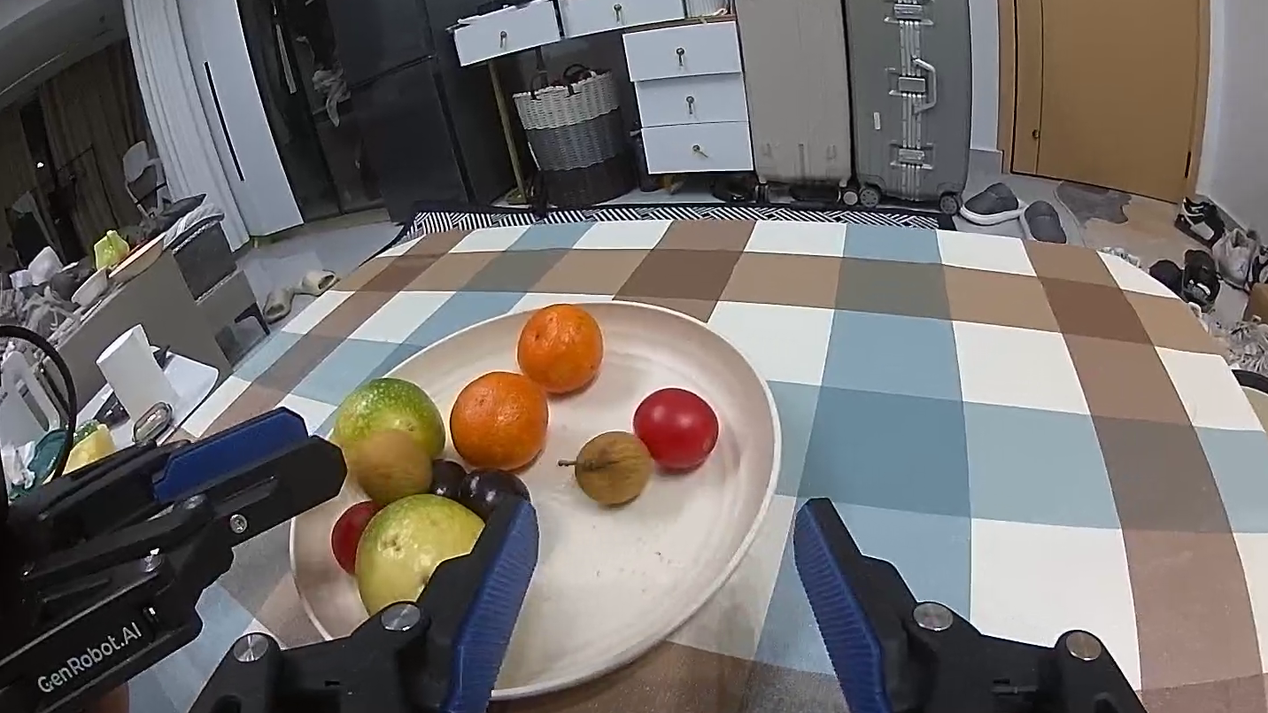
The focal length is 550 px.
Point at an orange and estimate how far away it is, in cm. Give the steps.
Position in the image: (559, 346)
Edge pixels: (527, 322), (597, 372)
Apparent size = sqrt((597 - 527)^2 + (372 - 322)^2) = 86 px
True size: about 4.1 cm
Distance from the camera = focal length * true size / apparent size = 550 * 4.1 / 86 = 26.2 cm
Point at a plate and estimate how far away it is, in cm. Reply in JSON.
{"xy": [618, 578], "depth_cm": 17.9}
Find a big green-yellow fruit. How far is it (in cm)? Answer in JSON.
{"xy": [411, 534], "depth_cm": 14.4}
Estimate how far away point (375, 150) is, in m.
2.169
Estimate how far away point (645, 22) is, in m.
1.721
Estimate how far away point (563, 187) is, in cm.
215.1
